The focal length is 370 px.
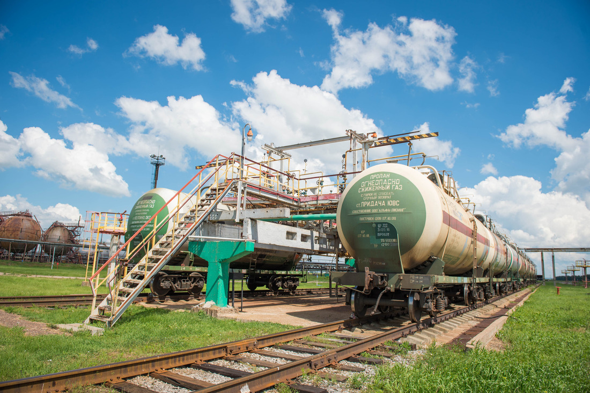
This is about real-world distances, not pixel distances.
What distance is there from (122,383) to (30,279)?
71.2ft

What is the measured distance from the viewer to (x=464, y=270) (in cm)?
1234

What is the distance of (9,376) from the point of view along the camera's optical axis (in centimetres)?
466

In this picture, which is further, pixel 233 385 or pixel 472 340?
pixel 472 340

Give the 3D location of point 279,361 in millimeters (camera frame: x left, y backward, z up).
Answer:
(249, -5797, -2597)

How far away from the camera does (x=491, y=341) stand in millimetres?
8398

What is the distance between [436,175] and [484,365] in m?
6.09

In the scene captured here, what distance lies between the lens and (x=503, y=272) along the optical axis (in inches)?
778

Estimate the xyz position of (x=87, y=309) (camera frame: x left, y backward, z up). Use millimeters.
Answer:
(6296, -11180, -3429)

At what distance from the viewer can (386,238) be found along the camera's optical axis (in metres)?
8.77

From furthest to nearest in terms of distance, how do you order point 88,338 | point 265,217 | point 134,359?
1. point 265,217
2. point 88,338
3. point 134,359

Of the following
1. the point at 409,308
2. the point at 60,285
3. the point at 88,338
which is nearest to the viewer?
the point at 88,338

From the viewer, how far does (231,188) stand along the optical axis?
1322 cm

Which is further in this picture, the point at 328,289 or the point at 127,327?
the point at 328,289

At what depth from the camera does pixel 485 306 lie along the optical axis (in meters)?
15.1

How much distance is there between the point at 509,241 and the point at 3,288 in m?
30.1

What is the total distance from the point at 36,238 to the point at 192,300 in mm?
42732

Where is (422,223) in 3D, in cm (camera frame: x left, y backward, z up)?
(-294, -849, -62)

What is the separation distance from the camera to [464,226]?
1095 cm

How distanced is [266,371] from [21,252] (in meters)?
54.1

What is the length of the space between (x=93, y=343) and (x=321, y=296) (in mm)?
15188

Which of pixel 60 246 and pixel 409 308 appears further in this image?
pixel 60 246

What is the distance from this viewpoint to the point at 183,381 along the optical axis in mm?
4680
